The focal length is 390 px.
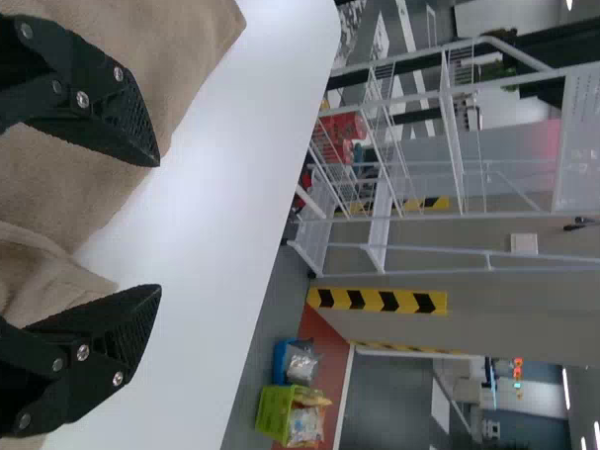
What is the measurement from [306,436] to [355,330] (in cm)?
95.5

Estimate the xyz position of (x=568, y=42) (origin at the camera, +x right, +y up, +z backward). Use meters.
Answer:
(1.120, 0.765, -1.609)

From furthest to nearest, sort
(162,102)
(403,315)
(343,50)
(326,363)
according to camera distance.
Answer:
(343,50) > (326,363) > (403,315) > (162,102)

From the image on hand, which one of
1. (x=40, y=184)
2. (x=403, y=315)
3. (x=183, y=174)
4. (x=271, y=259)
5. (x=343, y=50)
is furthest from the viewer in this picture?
(x=343, y=50)

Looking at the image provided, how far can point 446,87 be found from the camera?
49.85 inches

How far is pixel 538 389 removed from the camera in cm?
1166.6

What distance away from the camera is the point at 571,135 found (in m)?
1.26

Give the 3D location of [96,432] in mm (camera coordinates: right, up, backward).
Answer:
(-154, -157, -290)

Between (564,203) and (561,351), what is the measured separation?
104.6cm

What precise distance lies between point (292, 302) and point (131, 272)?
1.91m

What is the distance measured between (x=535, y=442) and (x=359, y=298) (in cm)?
1265.6

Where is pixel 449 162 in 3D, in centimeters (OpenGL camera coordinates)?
(78.3, 32.8, -204.2)

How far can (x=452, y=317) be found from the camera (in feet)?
6.70

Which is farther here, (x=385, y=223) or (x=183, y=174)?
(x=385, y=223)

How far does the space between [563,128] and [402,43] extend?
4.40 meters

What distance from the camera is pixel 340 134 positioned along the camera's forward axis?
1.57 metres

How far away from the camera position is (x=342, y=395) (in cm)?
278.0

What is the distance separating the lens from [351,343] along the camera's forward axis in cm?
288.2

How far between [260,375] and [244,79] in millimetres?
1680

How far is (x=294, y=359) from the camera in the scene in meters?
1.98

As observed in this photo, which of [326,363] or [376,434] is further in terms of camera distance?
[376,434]

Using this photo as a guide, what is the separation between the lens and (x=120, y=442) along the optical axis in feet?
1.01

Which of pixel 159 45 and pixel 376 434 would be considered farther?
pixel 376 434
